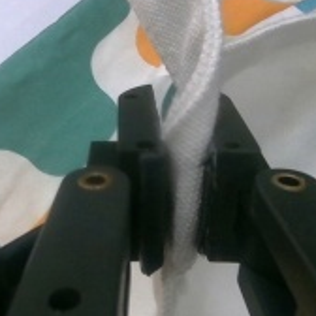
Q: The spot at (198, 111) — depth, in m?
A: 0.088 m
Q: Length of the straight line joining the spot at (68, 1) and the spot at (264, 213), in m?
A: 0.323 m
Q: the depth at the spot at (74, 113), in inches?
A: 10.0 in
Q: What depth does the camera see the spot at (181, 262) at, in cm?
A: 9.4 cm
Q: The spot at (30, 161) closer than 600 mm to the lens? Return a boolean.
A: true
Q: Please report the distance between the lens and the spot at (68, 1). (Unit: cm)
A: 34.6 cm
